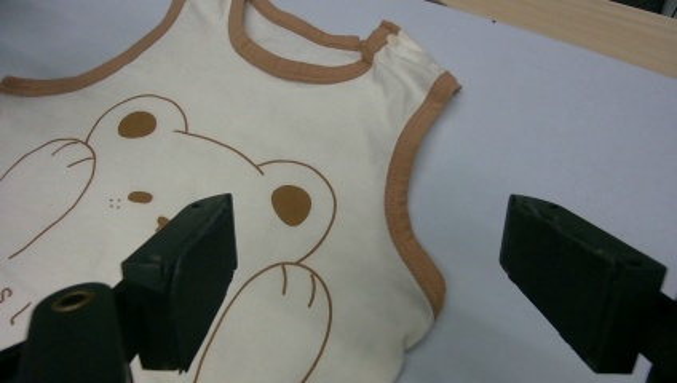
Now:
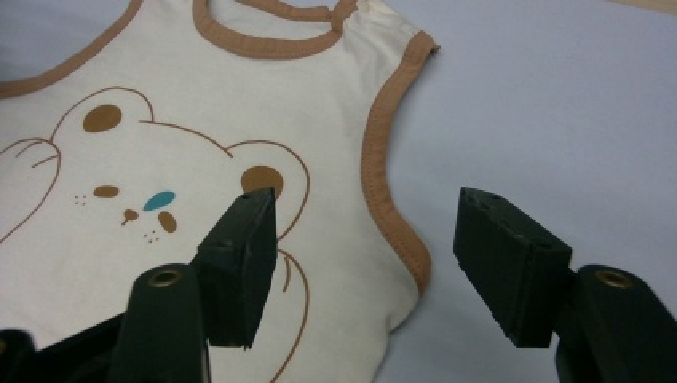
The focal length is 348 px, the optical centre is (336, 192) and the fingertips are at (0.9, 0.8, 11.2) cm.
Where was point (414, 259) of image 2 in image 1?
[431, 286]
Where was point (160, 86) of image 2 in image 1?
[195, 98]
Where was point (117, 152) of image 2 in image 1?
[151, 159]
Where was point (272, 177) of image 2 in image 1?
[300, 198]
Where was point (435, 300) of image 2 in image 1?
[448, 325]
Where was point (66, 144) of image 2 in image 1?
[101, 147]
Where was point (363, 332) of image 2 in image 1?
[380, 350]
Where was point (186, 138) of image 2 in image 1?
[219, 151]
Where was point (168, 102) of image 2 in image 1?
[202, 115]
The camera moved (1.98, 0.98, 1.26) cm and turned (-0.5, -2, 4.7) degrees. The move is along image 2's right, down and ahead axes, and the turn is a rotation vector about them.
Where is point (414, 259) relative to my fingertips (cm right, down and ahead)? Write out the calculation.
Same point in image 1: (431, 286)
Lens distortion: small
Without the rotation = (431, 286) rotated by (0.5, 2, -4.7) degrees = (451, 275)
Shift in x = 451 - 414 = 37 px
Pixels from centre = 451 - 336 = 115 px
Depth = (focal length * move right - pixels from centre * move ahead) / shift = (348 * 1.98 - 115 * 1.26) / 37 = (689.04 - 144.9) / 37 = 544.14 / 37 = 14.7 cm
Right of the camera = (x - centre x) * depth / focal length = (414 - 336) * 14.7 / 348 = 3.3 cm
Down from the camera = (y - centre y) * depth / focal length = (259 - 192) * 14.7 / 348 = 2.8 cm
Offset = (right, down, depth) - fingertips = (3.3, 2.8, 14.7) - (0.9, 0.8, 11.2) = (2.4, 2.0, 3.5) cm
Would closing now pinch that exact spot? no
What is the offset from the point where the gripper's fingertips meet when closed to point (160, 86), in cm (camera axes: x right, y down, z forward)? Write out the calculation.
Same point in image 1: (195, 98)
Lens distortion: small
Without the rotation = (195, 98) rotated by (0.5, 2, -4.7) degrees = (201, 107)
Shift in x = 201 - 160 = 41 px
Pixels from centre = 201 - 336 = -135 px
Depth = (focal length * move right - pixels from centre * move ahead) / shift = (348 * 1.98 - (-135) * 1.26) / 41 = (689.04 - (-170.1)) / 41 = 859.14 / 41 = 21.0 cm
Right of the camera: about -10.8 cm
Down from the camera: about -6.4 cm
Offset = (right, down, depth) - fingertips = (-10.8, -6.4, 21.0) - (0.9, 0.8, 11.2) = (-11.7, -7.2, 9.8) cm
Would closing now pinch that exact spot? no
